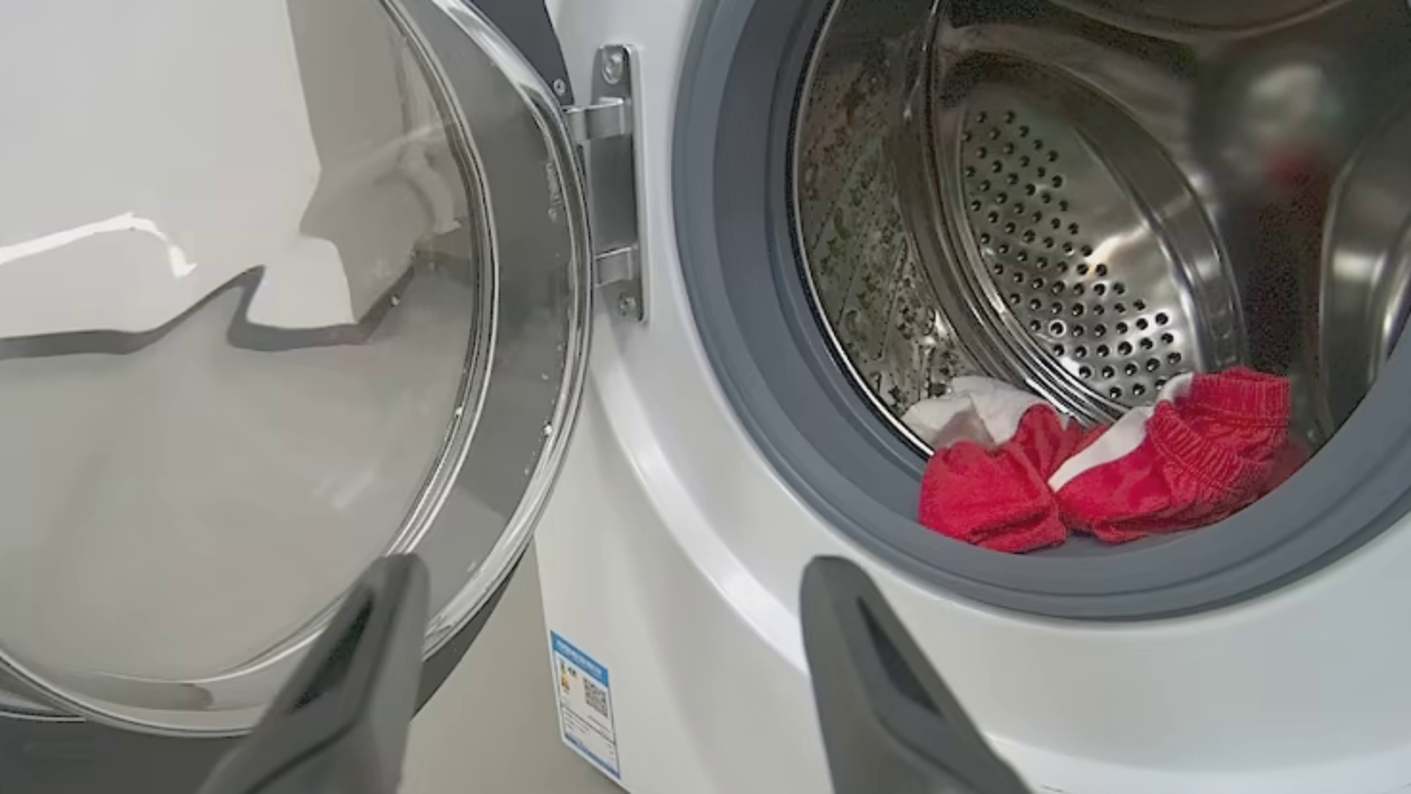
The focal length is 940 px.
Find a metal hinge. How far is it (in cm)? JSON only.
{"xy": [606, 117], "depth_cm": 47.2}
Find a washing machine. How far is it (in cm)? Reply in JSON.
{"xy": [1339, 117], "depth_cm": 51.1}
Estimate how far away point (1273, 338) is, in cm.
58.1
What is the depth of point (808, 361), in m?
0.505
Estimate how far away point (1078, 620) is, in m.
0.382
